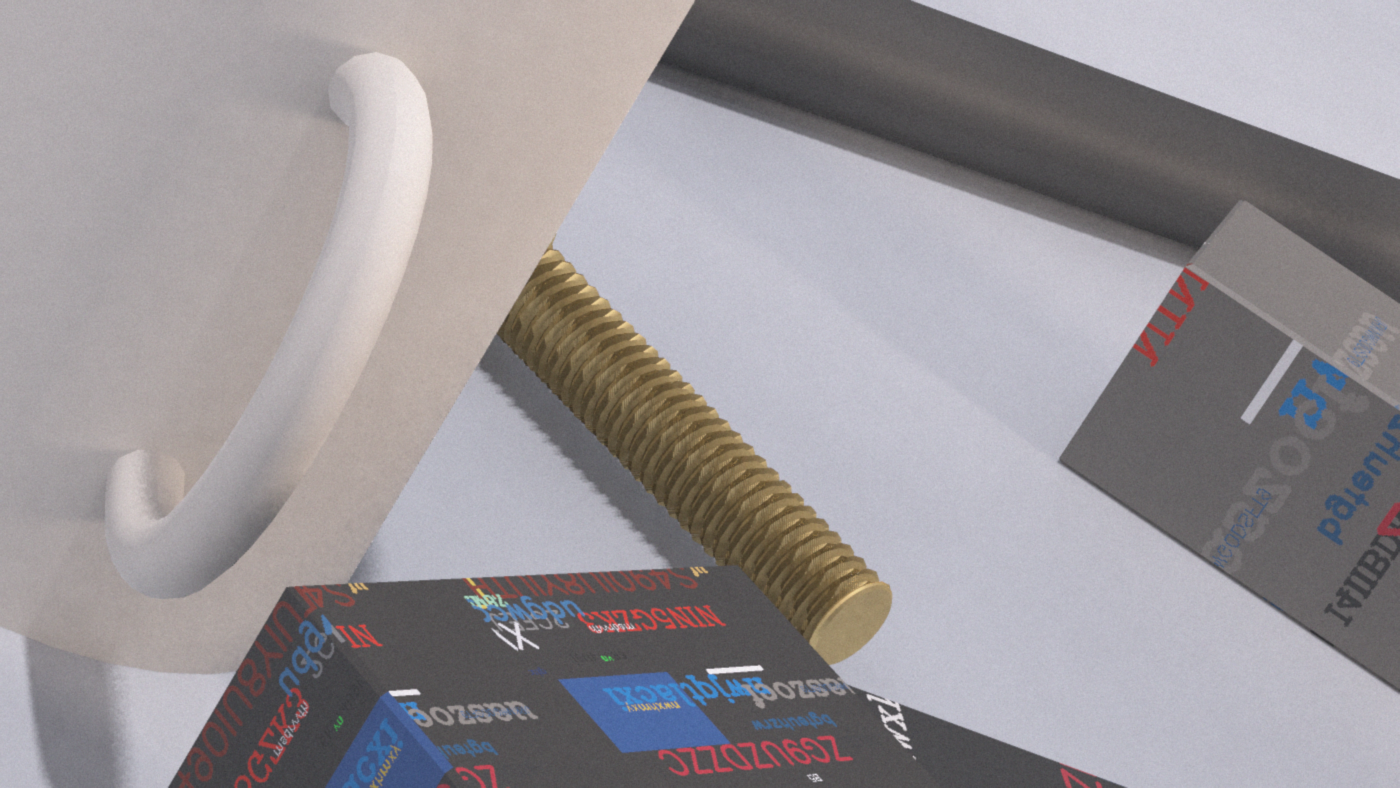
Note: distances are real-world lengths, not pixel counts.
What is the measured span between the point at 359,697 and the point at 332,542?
114mm

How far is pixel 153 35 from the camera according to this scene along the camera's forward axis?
666mm

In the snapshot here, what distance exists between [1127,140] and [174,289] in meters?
0.34

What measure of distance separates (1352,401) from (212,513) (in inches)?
11.15

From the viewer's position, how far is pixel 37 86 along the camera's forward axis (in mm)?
674

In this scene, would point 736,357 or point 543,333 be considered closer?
point 543,333

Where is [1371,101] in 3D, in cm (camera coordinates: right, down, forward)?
(13.8, -6.0, 113.0)

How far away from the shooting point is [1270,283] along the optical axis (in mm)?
899

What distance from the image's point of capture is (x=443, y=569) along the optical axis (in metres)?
0.77

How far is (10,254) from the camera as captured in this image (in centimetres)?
68.1

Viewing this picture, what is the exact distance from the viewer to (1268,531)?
898 millimetres

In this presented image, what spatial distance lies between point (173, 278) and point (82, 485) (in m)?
0.03

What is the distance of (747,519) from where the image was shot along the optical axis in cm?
79.5

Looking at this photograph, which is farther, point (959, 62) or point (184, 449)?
point (959, 62)

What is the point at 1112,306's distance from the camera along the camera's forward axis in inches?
38.26

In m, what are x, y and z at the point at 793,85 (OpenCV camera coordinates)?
(0.016, -0.053, 0.956)
